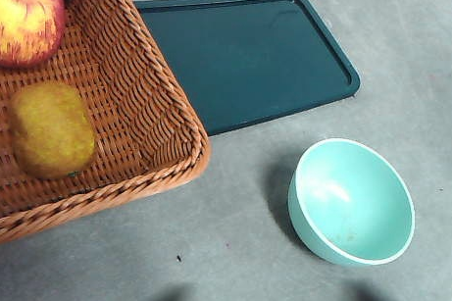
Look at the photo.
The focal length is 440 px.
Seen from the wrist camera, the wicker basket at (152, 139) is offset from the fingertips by 3.8 inches left.
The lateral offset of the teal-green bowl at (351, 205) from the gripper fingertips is 3.2 inches right.
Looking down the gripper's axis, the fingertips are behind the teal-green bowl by 12.1 inches.
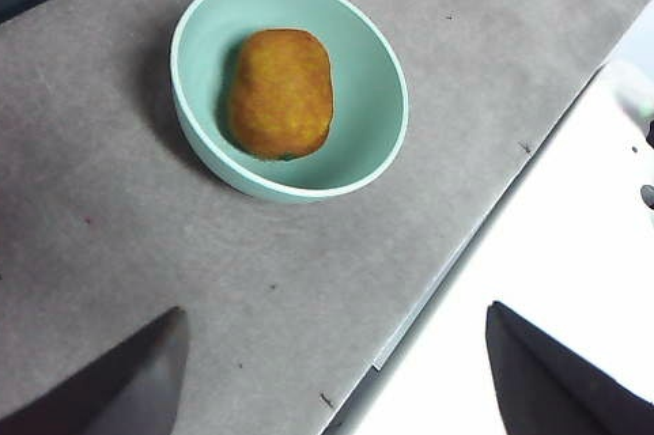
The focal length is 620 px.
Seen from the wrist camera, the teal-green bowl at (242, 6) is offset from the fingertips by 2.0 inches left.
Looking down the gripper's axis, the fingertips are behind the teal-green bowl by 8.9 inches.
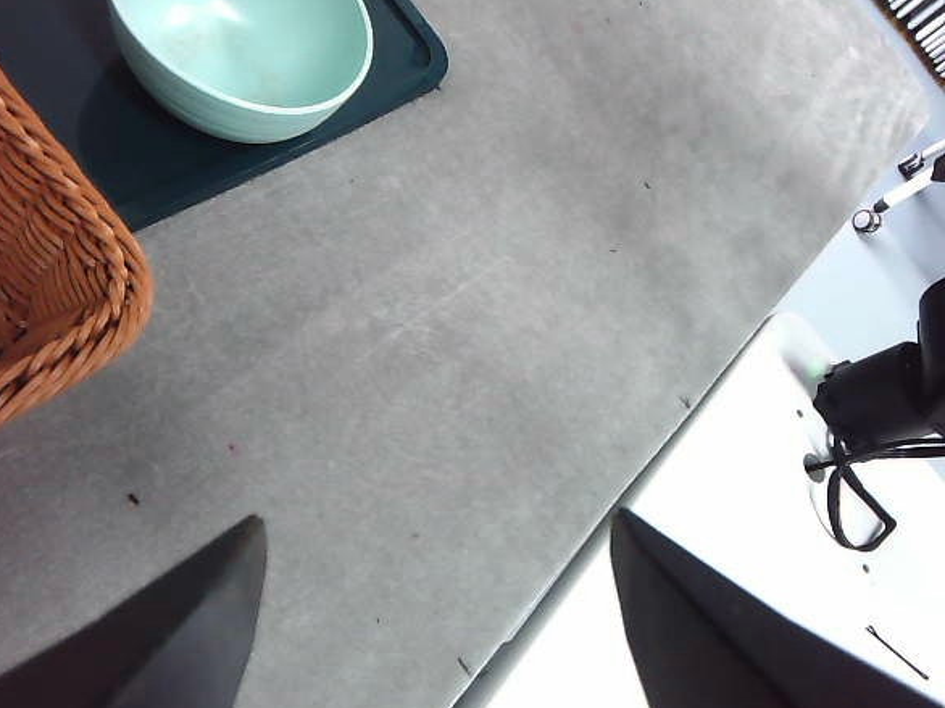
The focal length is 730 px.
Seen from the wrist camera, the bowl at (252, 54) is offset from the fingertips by 4.0 inches left.
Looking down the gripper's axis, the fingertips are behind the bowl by 12.5 inches.
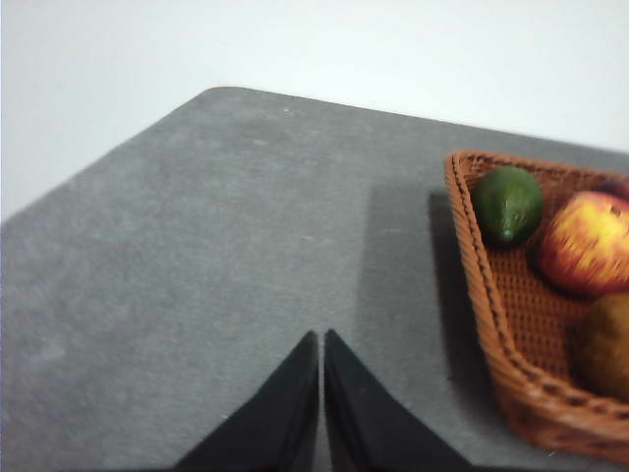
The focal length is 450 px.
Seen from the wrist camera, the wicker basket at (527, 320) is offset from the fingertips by 5.5 inches right.
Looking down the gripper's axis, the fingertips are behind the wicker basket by 6.5 inches.
